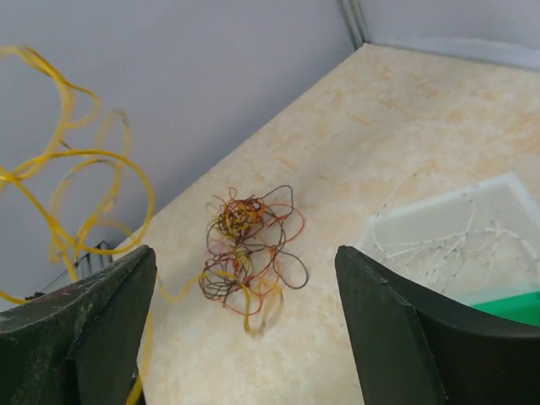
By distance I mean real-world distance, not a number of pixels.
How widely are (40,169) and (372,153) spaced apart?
1.936 ft

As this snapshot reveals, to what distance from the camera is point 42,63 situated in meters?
0.588

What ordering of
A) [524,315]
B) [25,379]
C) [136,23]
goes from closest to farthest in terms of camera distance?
[25,379] → [524,315] → [136,23]

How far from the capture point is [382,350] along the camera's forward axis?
0.100 metres

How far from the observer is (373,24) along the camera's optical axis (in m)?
0.783

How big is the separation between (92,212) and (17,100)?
0.246 meters

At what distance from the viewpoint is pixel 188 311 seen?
0.535m

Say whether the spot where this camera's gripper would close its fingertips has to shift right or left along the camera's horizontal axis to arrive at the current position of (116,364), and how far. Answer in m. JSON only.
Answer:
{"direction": "left", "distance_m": 0.036}

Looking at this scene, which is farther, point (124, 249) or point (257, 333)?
point (124, 249)

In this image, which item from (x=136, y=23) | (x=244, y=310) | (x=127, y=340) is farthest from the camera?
(x=136, y=23)

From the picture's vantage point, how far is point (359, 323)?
4.79 inches

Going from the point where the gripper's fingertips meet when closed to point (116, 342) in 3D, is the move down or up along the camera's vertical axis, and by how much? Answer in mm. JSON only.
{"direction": "down", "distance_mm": 19}

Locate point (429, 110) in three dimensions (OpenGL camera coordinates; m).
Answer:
(0.247, 0.142, -0.573)

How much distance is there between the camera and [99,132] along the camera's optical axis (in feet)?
2.216

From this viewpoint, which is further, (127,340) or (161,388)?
(161,388)

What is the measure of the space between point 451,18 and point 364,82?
0.170 m

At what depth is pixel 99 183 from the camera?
718 millimetres

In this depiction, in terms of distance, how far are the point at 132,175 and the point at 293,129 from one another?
0.342 m

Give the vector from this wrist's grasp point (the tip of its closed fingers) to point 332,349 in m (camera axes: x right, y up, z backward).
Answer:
(0.077, -0.140, -0.252)

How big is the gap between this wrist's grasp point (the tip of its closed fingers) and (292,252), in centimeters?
37.3

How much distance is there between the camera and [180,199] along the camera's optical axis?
0.744m

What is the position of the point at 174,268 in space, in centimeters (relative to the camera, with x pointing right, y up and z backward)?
(-16.3, -11.2, -61.2)

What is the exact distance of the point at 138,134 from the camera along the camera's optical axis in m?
0.712

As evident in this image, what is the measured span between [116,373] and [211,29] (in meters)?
0.703

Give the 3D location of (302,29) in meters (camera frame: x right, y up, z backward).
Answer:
(0.068, 0.366, -0.776)

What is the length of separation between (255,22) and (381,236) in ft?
1.747

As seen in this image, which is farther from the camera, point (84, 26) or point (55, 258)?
point (55, 258)
